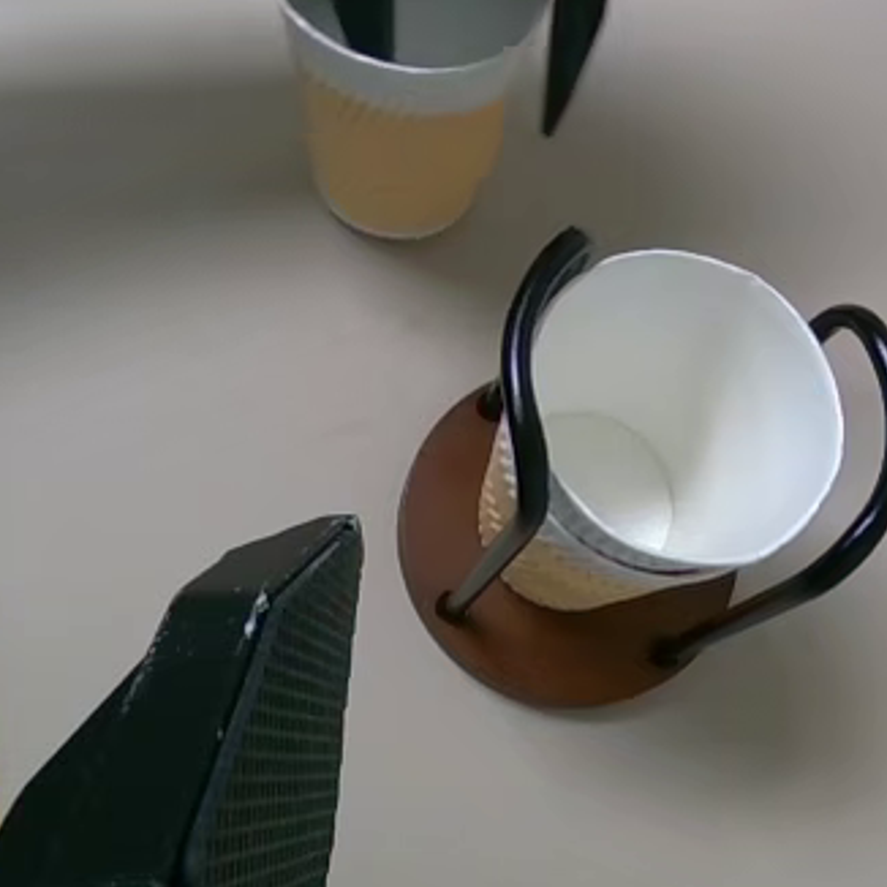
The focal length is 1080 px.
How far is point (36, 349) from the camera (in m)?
0.312
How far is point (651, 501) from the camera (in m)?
0.306
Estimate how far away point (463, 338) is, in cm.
34.2
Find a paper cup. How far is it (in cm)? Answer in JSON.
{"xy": [689, 404], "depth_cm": 28.7}
